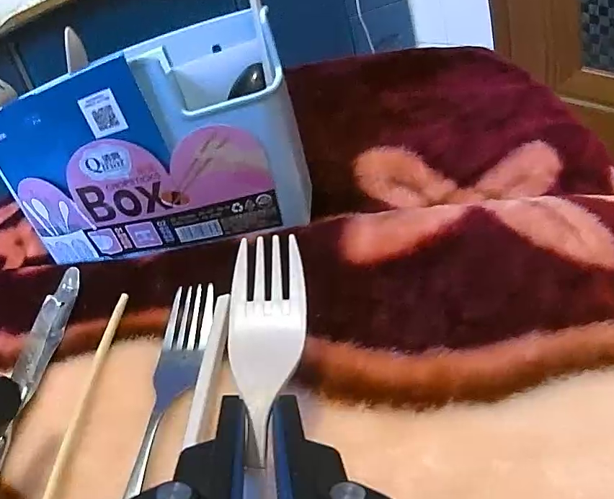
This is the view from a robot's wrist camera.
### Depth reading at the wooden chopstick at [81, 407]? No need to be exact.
7 inches.

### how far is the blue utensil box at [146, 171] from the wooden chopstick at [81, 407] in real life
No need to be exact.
5 inches.

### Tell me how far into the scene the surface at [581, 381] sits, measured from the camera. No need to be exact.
5 inches.

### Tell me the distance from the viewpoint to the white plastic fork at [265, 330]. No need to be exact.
5 inches.

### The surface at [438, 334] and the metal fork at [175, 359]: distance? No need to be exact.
4 inches.

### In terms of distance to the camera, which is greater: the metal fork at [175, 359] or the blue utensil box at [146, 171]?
The blue utensil box.

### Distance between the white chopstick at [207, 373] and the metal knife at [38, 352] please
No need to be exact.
4 inches.

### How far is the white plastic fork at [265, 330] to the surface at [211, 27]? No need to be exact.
7 inches.

